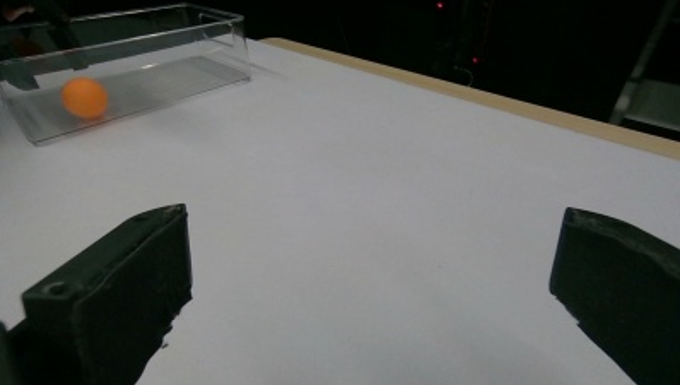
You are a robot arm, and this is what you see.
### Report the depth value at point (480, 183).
0.30 m

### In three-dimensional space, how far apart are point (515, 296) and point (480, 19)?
1.66 m

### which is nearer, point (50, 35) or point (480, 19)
point (50, 35)

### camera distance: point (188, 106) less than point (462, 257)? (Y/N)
N

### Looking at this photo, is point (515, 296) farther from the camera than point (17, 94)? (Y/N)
N

